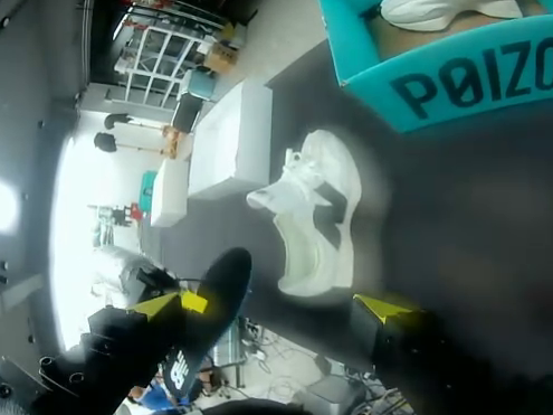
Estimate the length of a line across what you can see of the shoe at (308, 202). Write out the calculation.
Actual span: about 24.3 cm
Endpoints: (289, 150), (340, 286)
Span in pixels = sqrt((340 - 289)^2 + (286 - 150)^2) = 145 px
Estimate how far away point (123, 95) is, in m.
3.952
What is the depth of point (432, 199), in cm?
27.2
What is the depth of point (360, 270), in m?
0.364
